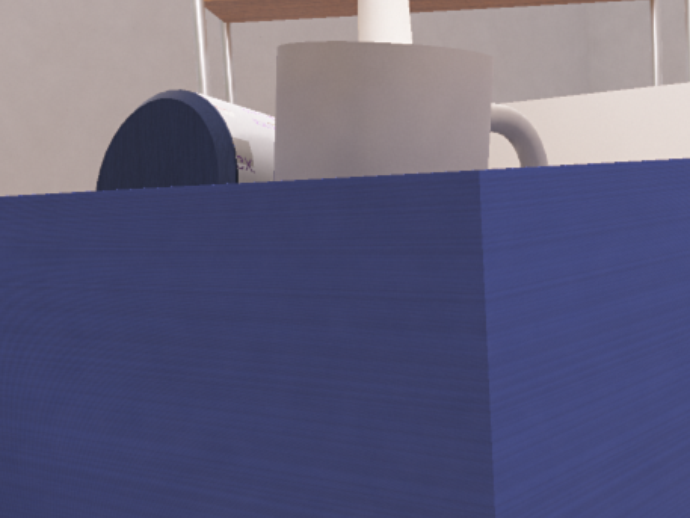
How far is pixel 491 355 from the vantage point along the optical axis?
25.2 centimetres

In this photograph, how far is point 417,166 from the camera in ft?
1.07

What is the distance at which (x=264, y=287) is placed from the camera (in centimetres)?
29.6

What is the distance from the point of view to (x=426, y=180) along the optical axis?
0.26m
